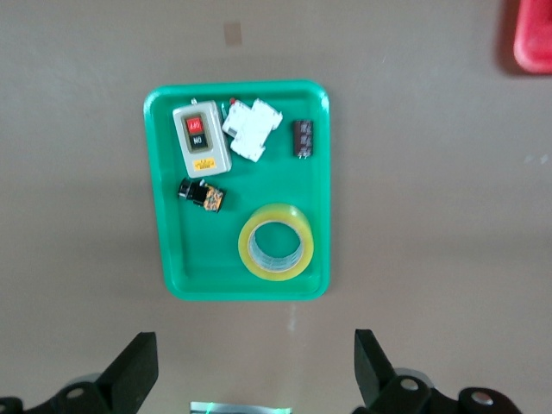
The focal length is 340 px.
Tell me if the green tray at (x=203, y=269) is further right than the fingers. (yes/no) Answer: no
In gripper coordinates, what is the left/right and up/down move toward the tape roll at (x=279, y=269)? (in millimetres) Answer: 10 millimetres right; 56 millimetres down
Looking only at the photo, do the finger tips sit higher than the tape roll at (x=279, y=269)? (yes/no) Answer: no
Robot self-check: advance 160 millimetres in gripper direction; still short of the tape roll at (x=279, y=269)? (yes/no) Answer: yes
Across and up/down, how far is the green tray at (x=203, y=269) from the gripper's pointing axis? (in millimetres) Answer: 116 millimetres left; 71 millimetres down
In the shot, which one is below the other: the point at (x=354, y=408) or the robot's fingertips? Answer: the point at (x=354, y=408)
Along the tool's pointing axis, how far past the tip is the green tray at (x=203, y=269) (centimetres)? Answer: 39.1 centimetres
